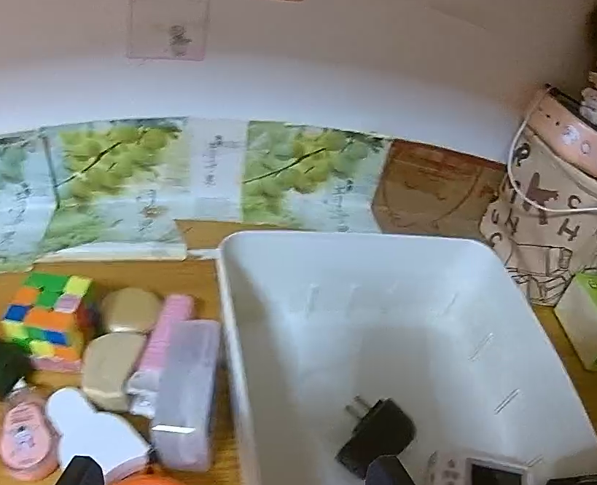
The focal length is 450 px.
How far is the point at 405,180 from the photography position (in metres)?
0.536

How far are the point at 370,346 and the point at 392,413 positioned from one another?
0.277ft

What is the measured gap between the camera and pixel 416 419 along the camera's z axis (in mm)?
332

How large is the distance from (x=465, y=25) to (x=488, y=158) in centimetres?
17.7

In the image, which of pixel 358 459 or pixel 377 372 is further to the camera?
pixel 377 372

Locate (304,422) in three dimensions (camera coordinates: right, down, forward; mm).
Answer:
(6, 131, 311)

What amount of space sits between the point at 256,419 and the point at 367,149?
32.0 cm

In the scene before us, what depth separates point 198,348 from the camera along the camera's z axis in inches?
11.00

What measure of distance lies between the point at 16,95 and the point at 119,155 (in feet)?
0.434

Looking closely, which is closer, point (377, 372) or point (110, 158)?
point (377, 372)

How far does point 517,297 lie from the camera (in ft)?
1.137

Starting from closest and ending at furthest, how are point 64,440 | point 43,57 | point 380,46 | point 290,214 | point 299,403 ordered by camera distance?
point 64,440 < point 299,403 < point 43,57 < point 380,46 < point 290,214

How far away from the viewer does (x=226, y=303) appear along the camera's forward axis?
27.6cm

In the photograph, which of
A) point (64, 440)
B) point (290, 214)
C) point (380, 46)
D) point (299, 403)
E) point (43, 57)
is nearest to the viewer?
point (64, 440)

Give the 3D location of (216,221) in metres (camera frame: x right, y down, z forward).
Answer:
(-0.088, -0.024, 0.486)

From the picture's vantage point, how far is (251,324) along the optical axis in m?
0.374

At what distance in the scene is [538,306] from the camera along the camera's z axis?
0.490 meters

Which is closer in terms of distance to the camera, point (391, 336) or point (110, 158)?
point (391, 336)

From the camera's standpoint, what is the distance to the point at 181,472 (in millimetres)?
264

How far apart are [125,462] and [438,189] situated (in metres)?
0.472

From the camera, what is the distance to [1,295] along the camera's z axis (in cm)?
35.3

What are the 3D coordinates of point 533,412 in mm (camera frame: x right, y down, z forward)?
(195, 122, 308)

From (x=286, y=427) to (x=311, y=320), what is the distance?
4.29 inches
